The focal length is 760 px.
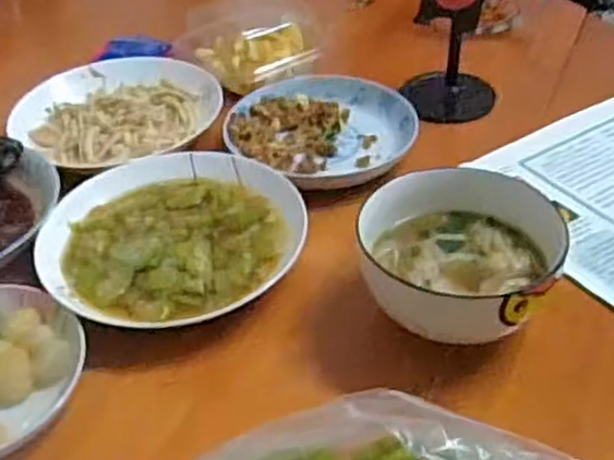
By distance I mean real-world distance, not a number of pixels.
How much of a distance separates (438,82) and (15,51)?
0.594 m

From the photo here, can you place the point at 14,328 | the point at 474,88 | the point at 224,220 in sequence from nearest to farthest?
the point at 14,328 → the point at 224,220 → the point at 474,88

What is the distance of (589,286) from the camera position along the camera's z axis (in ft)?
1.892

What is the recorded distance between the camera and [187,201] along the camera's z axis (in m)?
0.641

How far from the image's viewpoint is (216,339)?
1.767 ft

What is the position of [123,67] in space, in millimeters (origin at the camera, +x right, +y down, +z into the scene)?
(-195, -173, 807)

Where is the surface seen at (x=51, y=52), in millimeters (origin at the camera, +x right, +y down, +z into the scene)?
(-352, -244, 1042)

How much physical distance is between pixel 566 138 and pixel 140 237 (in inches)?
15.78

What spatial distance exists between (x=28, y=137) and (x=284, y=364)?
1.215 feet

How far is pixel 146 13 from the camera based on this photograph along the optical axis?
1105 mm

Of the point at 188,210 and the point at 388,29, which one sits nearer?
the point at 188,210

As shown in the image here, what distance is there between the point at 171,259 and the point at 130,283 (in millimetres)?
37

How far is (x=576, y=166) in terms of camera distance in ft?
2.248

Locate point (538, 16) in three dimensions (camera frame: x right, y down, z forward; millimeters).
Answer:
(270, -249, 902)

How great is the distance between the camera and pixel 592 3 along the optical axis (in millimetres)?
2607

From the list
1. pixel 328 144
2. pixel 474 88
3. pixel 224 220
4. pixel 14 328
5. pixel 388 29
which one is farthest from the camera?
pixel 388 29

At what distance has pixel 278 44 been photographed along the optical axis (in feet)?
2.729

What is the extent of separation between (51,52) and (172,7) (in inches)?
7.37

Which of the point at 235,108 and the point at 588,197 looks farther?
the point at 235,108

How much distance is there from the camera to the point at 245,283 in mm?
552

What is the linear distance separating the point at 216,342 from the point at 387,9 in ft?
2.014

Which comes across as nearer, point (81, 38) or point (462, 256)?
point (462, 256)

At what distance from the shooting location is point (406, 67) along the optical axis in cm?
93.1
